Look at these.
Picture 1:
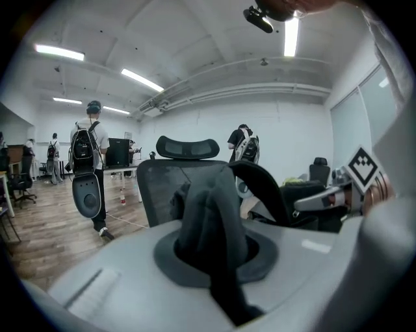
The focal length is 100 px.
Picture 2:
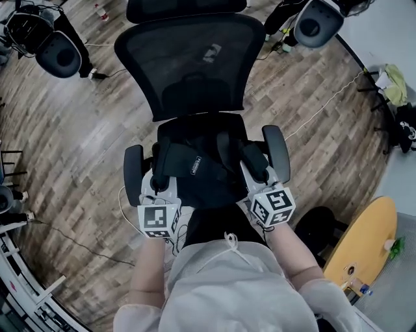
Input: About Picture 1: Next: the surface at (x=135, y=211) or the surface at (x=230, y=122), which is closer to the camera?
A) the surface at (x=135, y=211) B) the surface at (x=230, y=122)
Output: A)
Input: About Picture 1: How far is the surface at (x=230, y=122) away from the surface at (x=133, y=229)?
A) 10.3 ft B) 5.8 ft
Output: A)
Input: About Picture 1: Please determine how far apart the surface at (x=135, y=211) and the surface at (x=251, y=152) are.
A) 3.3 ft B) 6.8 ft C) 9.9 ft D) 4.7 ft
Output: B)
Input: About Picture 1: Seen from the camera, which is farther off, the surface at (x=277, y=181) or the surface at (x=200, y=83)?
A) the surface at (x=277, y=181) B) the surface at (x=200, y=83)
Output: B)
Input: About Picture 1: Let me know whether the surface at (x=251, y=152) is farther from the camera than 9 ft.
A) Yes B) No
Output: B)
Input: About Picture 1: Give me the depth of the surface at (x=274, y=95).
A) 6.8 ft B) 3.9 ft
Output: A)
